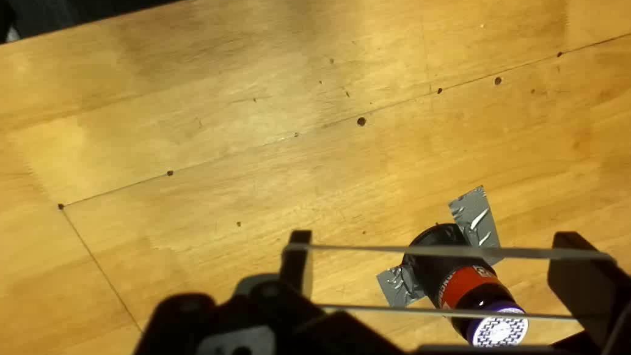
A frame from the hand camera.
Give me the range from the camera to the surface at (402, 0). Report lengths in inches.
17 inches.
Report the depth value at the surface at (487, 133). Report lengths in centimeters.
51 centimeters.
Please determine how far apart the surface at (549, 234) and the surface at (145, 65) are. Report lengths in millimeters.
528 millimeters.
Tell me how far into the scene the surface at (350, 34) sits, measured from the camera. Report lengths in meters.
0.43 meters.
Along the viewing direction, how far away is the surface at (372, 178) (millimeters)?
503 millimeters.
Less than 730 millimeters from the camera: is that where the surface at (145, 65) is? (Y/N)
Y.
